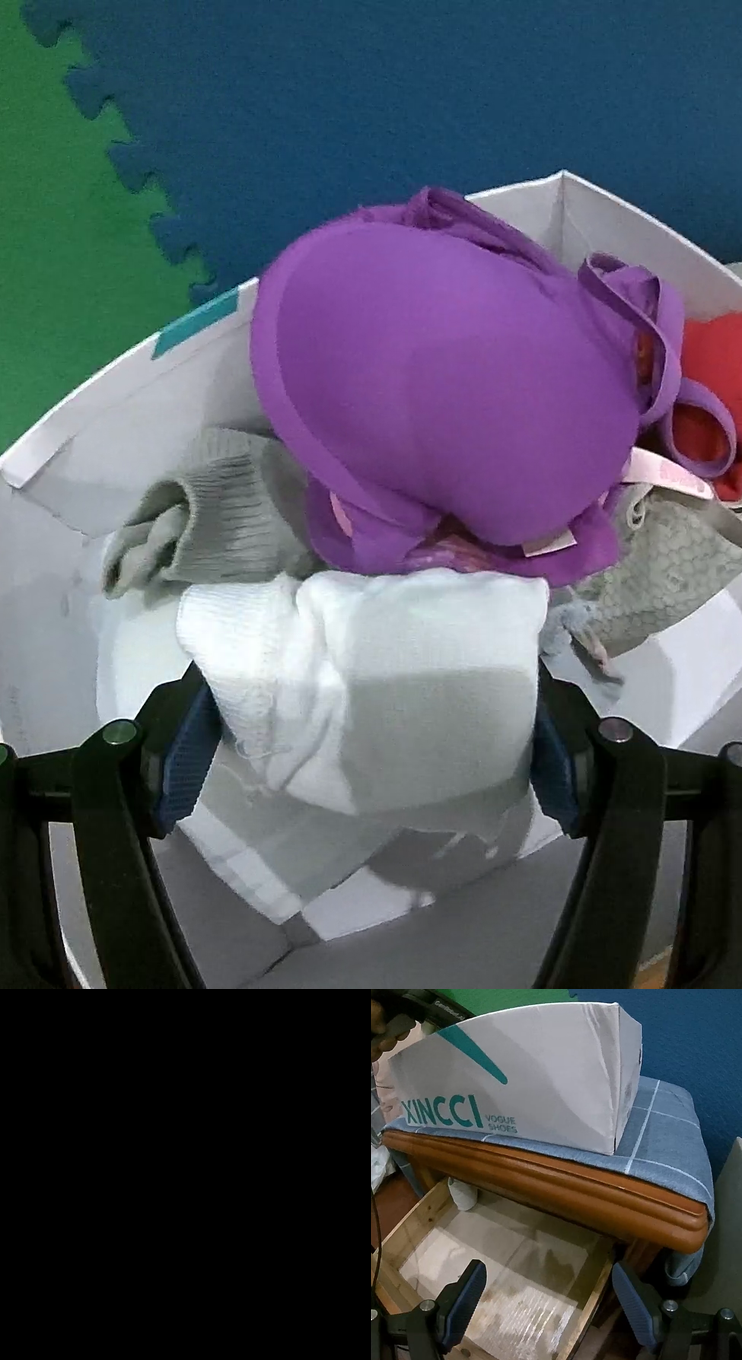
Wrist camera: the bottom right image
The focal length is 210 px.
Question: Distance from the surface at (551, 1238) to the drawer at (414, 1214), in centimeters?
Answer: 27.0 centimeters

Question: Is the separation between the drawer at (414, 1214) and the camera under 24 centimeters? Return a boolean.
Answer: False

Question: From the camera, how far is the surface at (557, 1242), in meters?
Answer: 0.352 meters

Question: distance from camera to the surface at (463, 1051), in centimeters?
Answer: 14.5 centimeters

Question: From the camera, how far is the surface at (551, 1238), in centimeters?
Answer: 36.0 centimeters

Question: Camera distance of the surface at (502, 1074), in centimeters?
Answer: 14.9 centimeters

